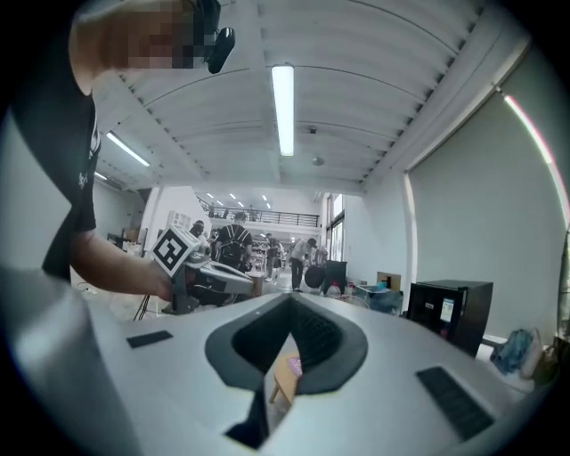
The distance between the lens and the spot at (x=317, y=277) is 276.8 cm.
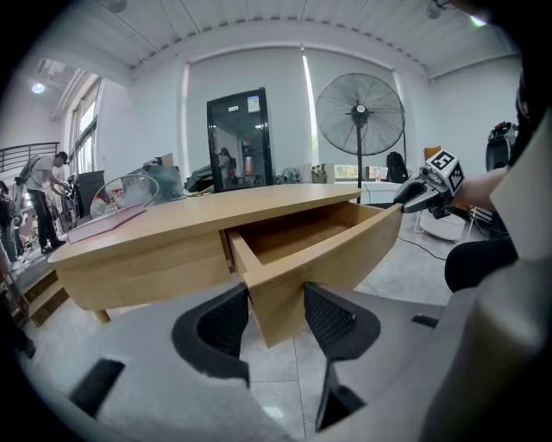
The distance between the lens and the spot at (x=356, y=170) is 170.9 cm.
